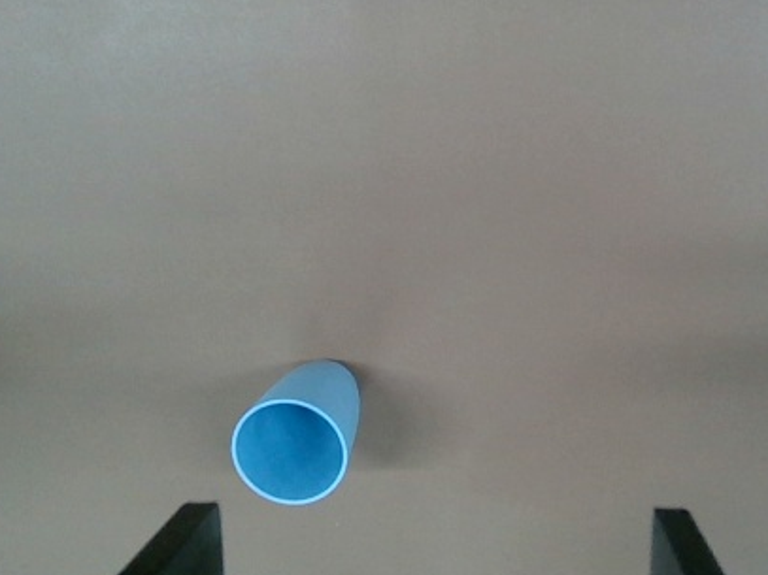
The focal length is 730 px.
(1) How far is the cup located at (291,443) in front of your fingers, counting only the gripper's forward direction?
1: 0.265 meters
2: 0.132 meters
3: 0.187 meters
4: 0.376 meters
Solution: 4
(2) left or right of the gripper, the cup located at (291,443)?
1: left
2: right
Solution: 1
